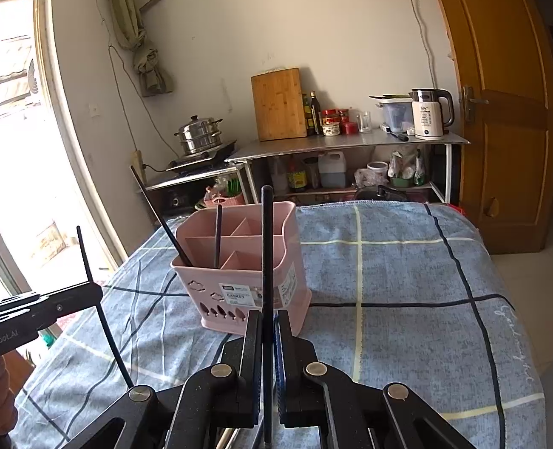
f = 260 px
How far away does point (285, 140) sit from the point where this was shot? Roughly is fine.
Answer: 57in.
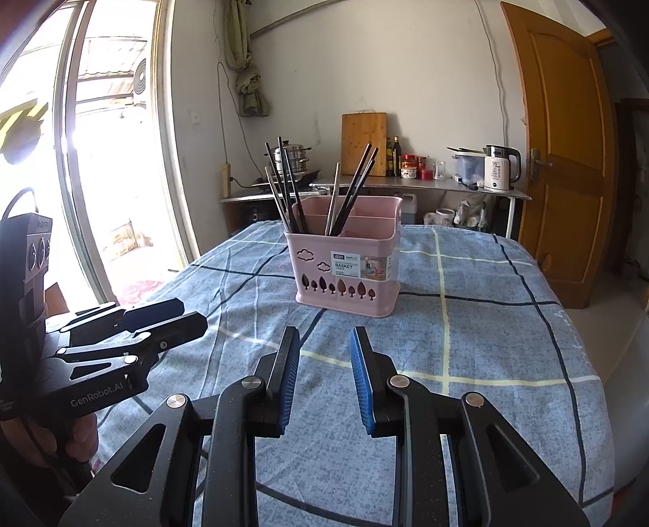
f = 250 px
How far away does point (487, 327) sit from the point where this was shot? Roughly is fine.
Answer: 10in.
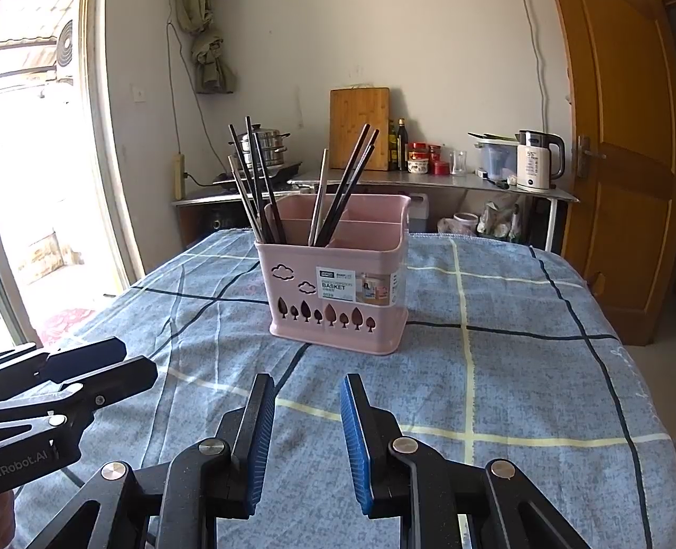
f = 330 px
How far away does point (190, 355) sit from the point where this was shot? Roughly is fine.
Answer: 12in.
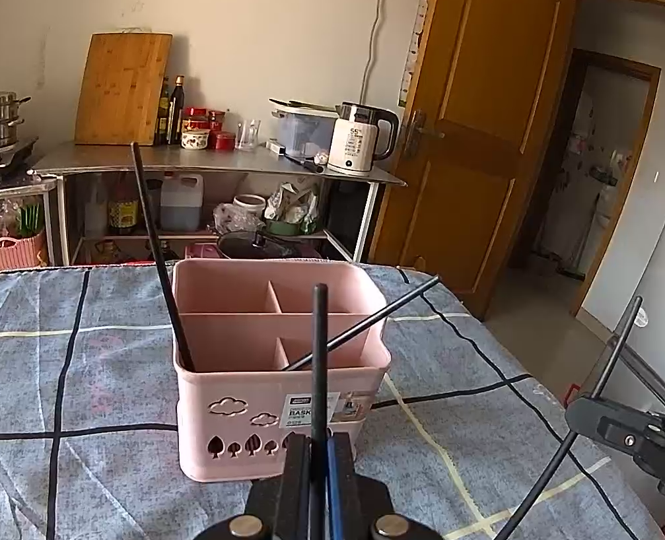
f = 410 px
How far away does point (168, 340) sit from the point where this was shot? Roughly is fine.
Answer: 15in.
